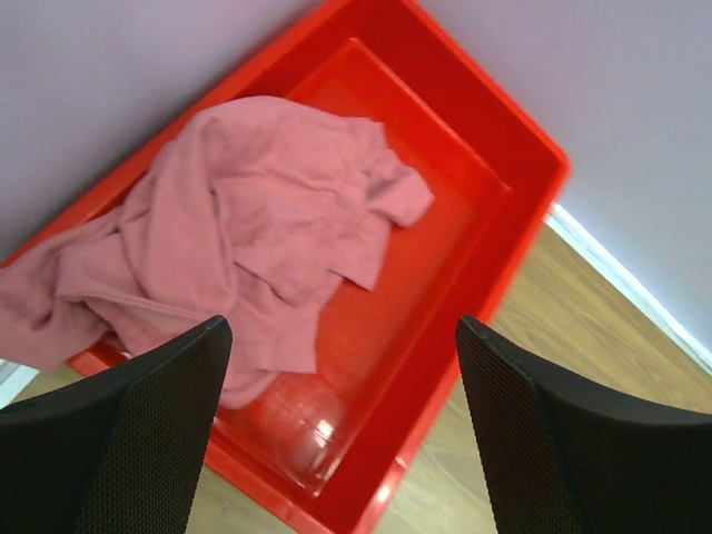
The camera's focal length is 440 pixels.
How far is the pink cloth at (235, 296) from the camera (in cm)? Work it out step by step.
Real size ≈ 18.8 cm
Edge pixels: (142, 179), (295, 371)
Size in pixels = √((295 − 142)² + (371 − 179)²) = 246 px
Distance from the camera = focal length × real size ÷ size in pixels = 440 × 18.8 ÷ 246 = 33.6 cm
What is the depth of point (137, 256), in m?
0.266
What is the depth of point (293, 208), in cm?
35.8
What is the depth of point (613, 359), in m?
0.528
